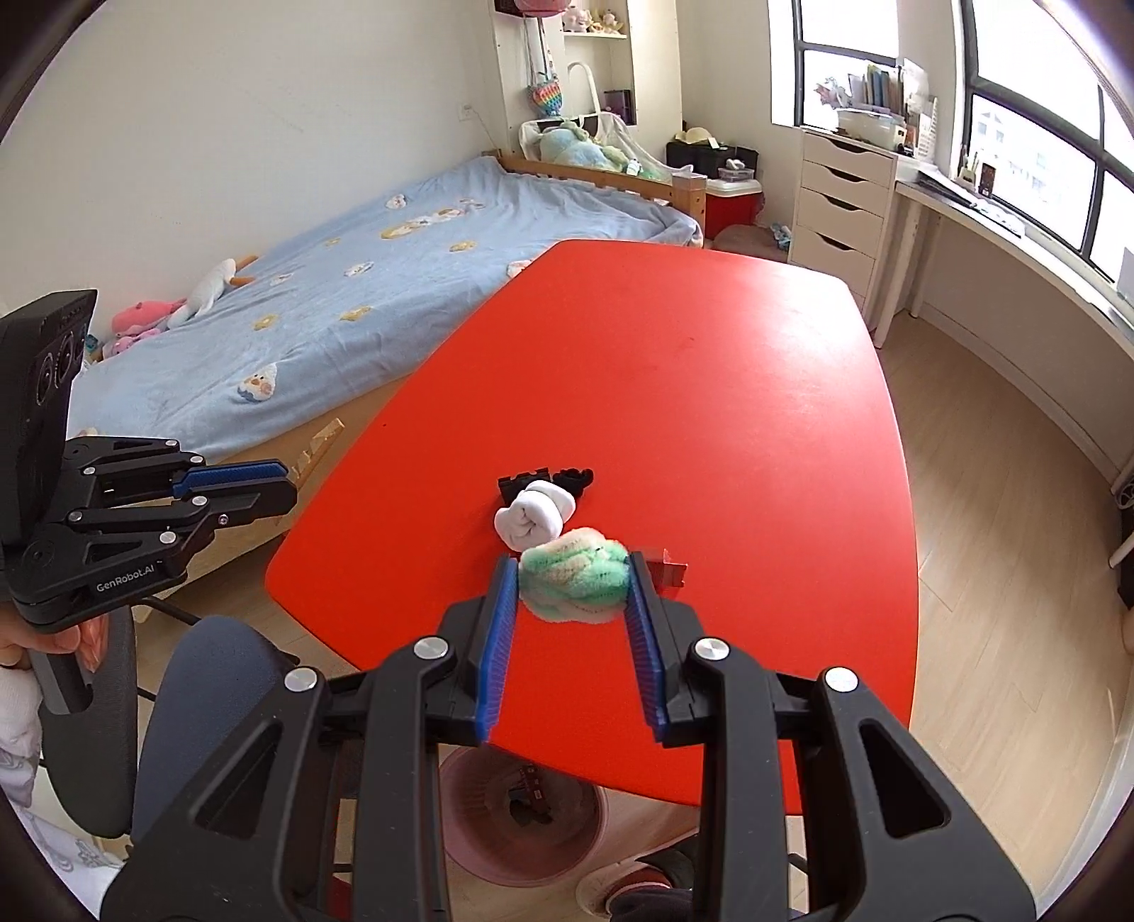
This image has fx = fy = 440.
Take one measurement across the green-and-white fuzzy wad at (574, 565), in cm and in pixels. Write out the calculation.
True size: about 2.6 cm
Opposite edges: (574, 529), (574, 621)
Apparent size = 621 - 529 = 92 px
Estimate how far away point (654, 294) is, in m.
0.550
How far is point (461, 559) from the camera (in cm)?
31.1
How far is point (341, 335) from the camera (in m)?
0.659
